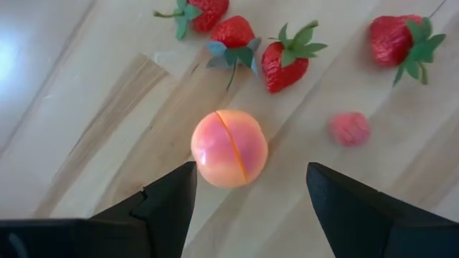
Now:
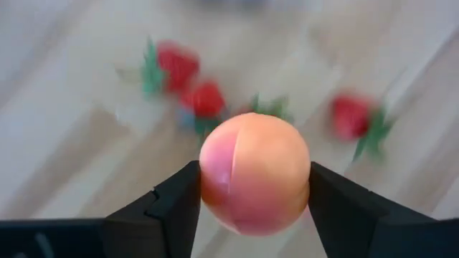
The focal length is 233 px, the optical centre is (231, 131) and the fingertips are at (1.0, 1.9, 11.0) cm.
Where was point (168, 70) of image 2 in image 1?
[200, 7]
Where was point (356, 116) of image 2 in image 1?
[395, 40]
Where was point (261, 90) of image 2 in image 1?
[291, 19]
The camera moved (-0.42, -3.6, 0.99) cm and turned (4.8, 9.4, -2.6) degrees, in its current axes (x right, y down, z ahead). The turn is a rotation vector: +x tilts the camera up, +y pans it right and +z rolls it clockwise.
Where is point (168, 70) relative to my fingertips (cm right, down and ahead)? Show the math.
Same point in image 1: (200, 7)
Lens distortion: small
With the camera's turn undone = (200, 7) rotated by (-4.8, -9.4, 2.6) degrees = (167, 25)
Shift in y = 25 - 70 = -45 px
Pixels from centre = 25 - 131 = -106 px
Depth = (focal length * move down - pixels from centre * move ahead) / shift = (233 * (-3.6) - (-106) * 0.99) / (-45) = (-838.8 - (-104.94)) / (-45) = -733.86 / (-45) = 16.3 cm
Right of the camera = (x - centre x) * depth / focal length = (168 - 231) * 16.3 / 233 = -4.4 cm
Down from the camera = (y - centre y) * depth / focal length = (70 - 131) * 16.3 / 233 = -4.3 cm
From the fingertips = (right, down, depth) - fingertips = (-4.4, -4.3, 16.3) - (1.0, 1.9, 11.0) = (-5.4, -6.2, 5.3) cm
If I closed now, would that point be between the fingertips? no
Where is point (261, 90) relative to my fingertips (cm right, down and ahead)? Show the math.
Same point in image 1: (291, 19)
Lens distortion: small
With the camera's turn undone = (291, 19) rotated by (-4.8, -9.4, 2.6) degrees = (254, 47)
Shift in y = 47 - 90 = -43 px
Pixels from centre = 47 - 131 = -84 px
Depth = (focal length * move down - pixels from centre * move ahead) / shift = (233 * (-3.6) - (-84) * 0.99) / (-43) = (-838.8 - (-83.16)) / (-43) = -755.64 / (-43) = 17.6 cm
Right of the camera = (x - centre x) * depth / focal length = (261 - 231) * 17.6 / 233 = 2.3 cm
Down from the camera = (y - centre y) * depth / focal length = (90 - 131) * 17.6 / 233 = -3.1 cm
From the fingertips = (right, down, depth) - fingertips = (2.3, -3.1, 17.6) - (1.0, 1.9, 11.0) = (1.3, -5.0, 6.6) cm
If I closed now, would that point be between the fingertips? no
